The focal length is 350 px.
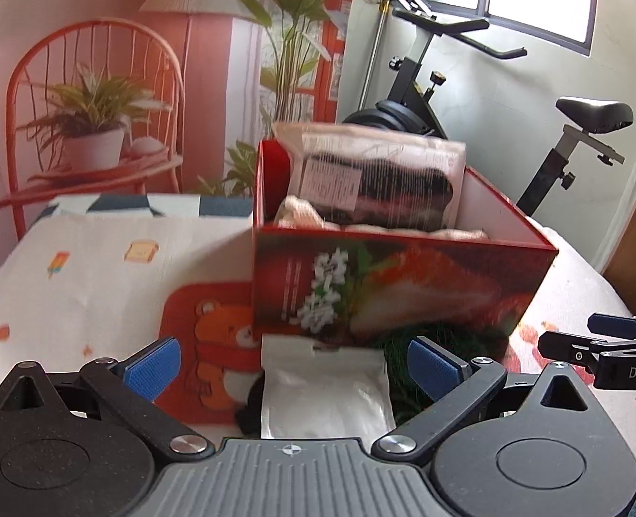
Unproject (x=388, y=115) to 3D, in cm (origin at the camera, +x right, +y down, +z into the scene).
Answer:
(26.0, -51.7, 119.8)

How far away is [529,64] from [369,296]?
4.022 ft

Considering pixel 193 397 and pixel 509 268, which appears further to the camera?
pixel 509 268

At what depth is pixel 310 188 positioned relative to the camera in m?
0.423

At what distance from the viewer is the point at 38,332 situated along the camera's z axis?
0.907 feet

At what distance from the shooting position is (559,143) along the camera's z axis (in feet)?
2.611

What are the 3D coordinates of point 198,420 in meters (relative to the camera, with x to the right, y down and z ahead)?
(-0.094, 0.131, 0.253)

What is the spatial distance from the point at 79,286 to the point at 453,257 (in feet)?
1.308

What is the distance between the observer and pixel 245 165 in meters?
0.937

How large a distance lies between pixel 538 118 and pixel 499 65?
0.251m

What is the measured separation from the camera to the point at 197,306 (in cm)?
36.0

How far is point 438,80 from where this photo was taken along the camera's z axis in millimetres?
1016

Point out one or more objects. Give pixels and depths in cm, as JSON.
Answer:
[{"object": "white pouch", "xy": [324, 390], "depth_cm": 27.2}, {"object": "red bear-print mat", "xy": [208, 344], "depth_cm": 32.1}, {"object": "red strawberry-print box", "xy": [394, 285], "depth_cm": 30.5}, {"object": "exercise bike", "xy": [416, 97], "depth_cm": 110.3}]

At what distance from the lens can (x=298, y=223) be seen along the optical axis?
0.345 m

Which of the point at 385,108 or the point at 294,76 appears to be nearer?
the point at 294,76

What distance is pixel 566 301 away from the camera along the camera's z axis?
463 mm

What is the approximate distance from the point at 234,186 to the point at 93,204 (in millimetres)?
484

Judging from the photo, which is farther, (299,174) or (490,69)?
(490,69)
